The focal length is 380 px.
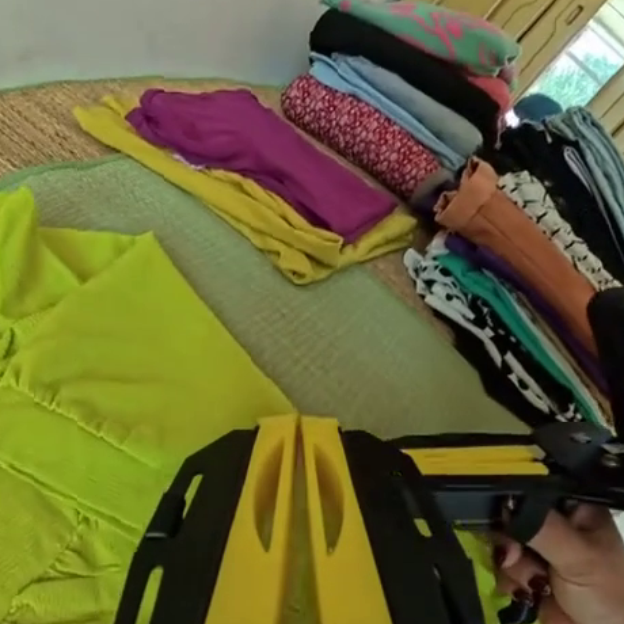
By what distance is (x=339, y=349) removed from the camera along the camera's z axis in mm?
321

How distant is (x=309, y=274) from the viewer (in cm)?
34.7

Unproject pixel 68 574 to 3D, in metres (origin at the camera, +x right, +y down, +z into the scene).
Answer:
(-0.109, 0.106, 0.117)

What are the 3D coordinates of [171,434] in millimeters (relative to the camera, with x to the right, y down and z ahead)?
(-75, 61, 185)

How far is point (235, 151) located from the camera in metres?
0.394

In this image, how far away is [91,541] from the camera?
13.3 centimetres

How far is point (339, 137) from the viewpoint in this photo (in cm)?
72.2

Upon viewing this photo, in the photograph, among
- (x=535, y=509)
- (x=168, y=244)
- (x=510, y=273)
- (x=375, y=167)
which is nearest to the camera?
(x=535, y=509)

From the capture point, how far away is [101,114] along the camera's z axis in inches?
16.37

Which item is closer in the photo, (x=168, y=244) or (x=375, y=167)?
(x=168, y=244)

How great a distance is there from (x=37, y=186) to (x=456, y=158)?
0.667 m

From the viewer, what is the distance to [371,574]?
62 millimetres

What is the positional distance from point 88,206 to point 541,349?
505mm

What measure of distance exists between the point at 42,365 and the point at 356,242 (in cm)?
34.7

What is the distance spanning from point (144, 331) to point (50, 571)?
0.143 m

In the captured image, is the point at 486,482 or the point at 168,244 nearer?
the point at 486,482

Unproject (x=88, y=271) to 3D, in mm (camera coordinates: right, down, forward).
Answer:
(-146, -35, 234)

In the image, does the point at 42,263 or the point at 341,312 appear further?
the point at 341,312

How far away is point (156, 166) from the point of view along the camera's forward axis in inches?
15.04

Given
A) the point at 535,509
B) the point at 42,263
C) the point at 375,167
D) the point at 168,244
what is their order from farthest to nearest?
the point at 375,167 → the point at 168,244 → the point at 42,263 → the point at 535,509

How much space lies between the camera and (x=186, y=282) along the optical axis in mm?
271

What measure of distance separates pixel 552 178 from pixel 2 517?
0.878m

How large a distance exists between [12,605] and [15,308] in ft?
0.529
